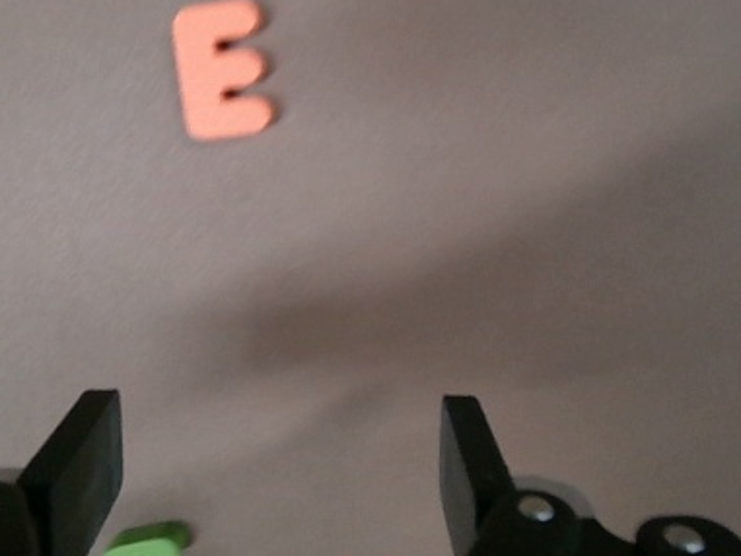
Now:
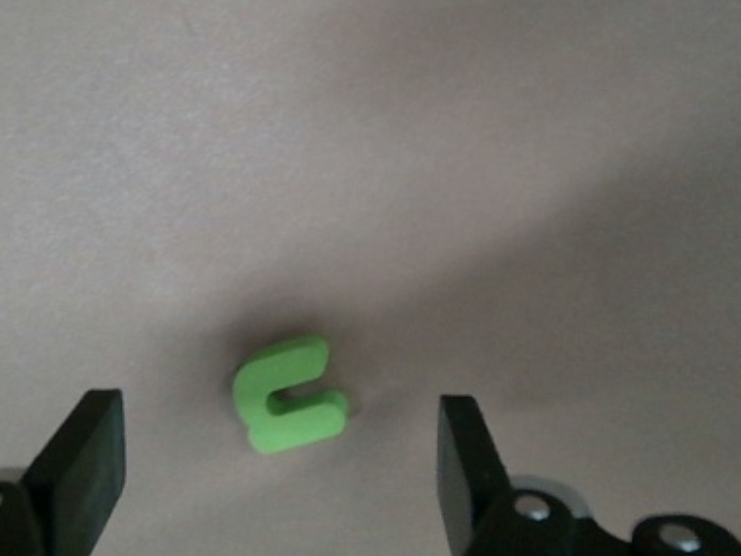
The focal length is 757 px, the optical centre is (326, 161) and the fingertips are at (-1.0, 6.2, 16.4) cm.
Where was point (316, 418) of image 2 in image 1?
out of view
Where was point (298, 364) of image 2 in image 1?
[155, 553]
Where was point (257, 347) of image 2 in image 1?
[123, 529]
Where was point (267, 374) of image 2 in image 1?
out of view
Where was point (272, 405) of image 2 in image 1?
out of view
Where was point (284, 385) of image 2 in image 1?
out of view
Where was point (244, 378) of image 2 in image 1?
out of view
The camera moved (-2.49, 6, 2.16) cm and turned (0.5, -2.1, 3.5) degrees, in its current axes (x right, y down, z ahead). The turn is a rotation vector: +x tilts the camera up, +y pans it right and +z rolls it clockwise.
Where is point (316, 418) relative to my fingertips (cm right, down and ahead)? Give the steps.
Same point in image 1: out of view, so can't triangulate
Estimated depth ≈ 17.7 cm
Right of the camera = (x − centre x) × depth / focal length = (316 − 326) × 17.7 / 757 = -0.2 cm
Down from the camera = (y − centre y) × depth / focal length = (418 − 161) × 17.7 / 757 = 6.0 cm
Offset = (right, down, depth) − fingertips = (-0.2, 6.0, 17.7) − (-1.0, 6.2, 16.4) = (0.8, -0.2, 1.3) cm
Between the fingers? maybe
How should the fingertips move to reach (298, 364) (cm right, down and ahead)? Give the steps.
Same point in image 1: (155, 553)
Lens distortion: small
With the camera's turn undone = (155, 553) rotated by (-0.5, 2.1, -3.5) degrees = (208, 567)
Disparity in y = 567 − 364 = 203 px
Pixels from centre = 567 − 161 = 406 px
Depth = (focal length × move down − pixels from centre × move ahead) / disparity = (757 × 6 − 406 × 2.16) / 203 = (4542 − 876.96) / 203 = 3665.04 / 203 = 18.1 cm
Right of the camera = (x − centre x) × depth / focal length = (298 − 326) × 18.1 / 757 = -0.7 cm
Down from the camera = (y − centre y) × depth / focal length = (364 − 161) × 18.1 / 757 = 4.9 cm
Offset = (right, down, depth) − fingertips = (-0.7, 4.9, 18.1) − (-1.0, 6.2, 16.4) = (0.3, -1.3, 1.7) cm
Between the fingers? no
